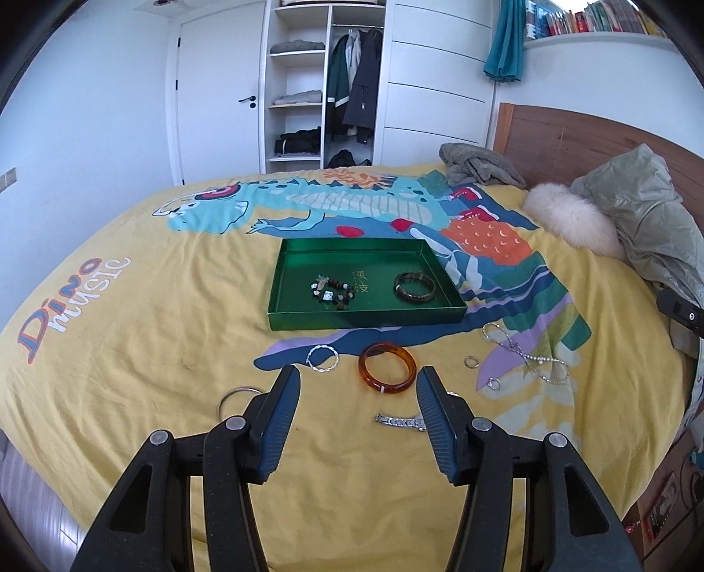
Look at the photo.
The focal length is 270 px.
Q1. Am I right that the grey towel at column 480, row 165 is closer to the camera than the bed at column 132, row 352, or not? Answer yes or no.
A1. No.

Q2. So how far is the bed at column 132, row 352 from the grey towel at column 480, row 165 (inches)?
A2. About 43.2 in, straight-line.

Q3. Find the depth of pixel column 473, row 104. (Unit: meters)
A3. That's 1.266 m.

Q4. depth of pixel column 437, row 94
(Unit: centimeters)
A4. Maybe 125.1 cm.

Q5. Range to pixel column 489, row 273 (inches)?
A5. Close to 19.9 in.

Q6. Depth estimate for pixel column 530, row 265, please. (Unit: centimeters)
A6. The camera is 47.9 cm from pixel column 530, row 265.

